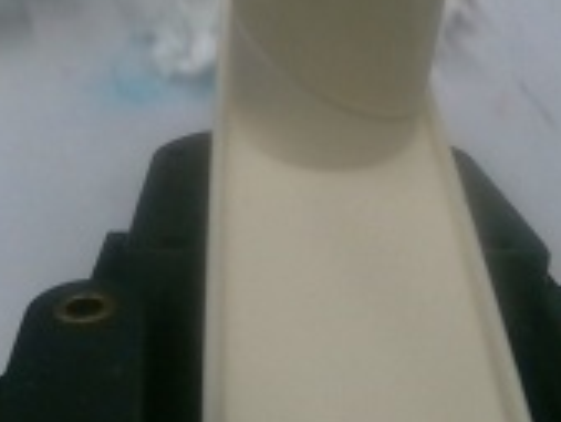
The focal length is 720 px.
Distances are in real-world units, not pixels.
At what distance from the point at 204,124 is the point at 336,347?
18.9 centimetres

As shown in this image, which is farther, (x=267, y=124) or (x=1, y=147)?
(x=1, y=147)

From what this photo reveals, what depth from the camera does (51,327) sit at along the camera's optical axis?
0.069m

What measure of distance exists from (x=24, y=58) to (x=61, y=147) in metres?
0.053

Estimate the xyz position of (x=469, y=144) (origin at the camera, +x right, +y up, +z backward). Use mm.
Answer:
(63, 23, -245)

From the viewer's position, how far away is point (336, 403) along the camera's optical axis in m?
0.071

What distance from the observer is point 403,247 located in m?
0.082

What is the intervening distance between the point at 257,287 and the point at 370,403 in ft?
0.056

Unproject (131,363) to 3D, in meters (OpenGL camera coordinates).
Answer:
(-0.013, -0.014, -0.065)

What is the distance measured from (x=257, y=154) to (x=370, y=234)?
1.8cm

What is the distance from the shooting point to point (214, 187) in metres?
0.086

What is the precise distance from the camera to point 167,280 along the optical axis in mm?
82

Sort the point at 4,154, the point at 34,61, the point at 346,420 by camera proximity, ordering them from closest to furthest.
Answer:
the point at 346,420 < the point at 4,154 < the point at 34,61

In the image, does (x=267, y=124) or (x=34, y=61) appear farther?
(x=34, y=61)

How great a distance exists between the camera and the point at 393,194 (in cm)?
8.7

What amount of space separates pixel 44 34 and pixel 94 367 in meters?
0.253

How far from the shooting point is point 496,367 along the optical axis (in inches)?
2.86

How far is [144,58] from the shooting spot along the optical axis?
277 millimetres

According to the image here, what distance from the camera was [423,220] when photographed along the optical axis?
85 millimetres

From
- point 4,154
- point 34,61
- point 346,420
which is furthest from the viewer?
point 34,61

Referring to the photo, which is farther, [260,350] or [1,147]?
[1,147]

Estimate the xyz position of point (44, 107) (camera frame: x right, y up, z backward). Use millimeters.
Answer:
(-88, 39, -264)
